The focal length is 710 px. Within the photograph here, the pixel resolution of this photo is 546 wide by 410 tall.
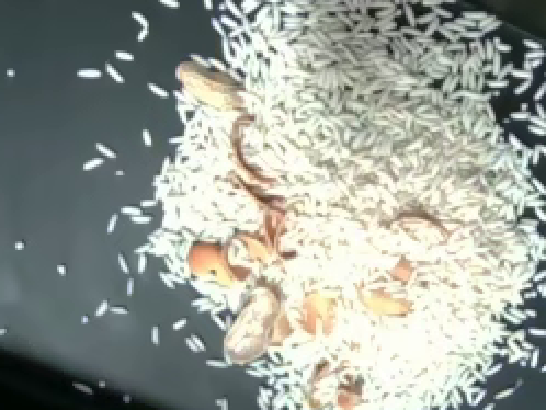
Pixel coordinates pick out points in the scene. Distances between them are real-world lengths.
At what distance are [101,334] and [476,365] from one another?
0.121 m

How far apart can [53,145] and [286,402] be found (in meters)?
0.108

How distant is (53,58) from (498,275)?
0.493 feet

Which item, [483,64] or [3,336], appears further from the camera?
[3,336]

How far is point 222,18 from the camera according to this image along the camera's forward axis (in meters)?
0.212

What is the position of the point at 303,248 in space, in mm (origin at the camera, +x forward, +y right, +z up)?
(220, 10, -14)

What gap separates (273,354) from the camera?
0.753 ft

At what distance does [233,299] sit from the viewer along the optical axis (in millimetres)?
226

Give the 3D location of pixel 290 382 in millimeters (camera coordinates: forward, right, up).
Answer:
(232, 6, -57)

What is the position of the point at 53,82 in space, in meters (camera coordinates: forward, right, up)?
(0.219, -0.064, 0.036)

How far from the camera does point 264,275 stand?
0.223m

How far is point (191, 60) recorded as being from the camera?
8.44 inches

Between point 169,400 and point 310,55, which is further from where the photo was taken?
point 169,400

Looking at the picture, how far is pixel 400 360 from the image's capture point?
0.746ft

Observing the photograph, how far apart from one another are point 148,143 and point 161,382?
0.253 feet

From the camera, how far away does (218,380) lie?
9.21 inches

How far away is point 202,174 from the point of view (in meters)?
0.220

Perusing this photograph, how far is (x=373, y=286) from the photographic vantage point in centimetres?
22.2

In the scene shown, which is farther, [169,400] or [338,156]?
[169,400]

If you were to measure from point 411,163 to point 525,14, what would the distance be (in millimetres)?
56
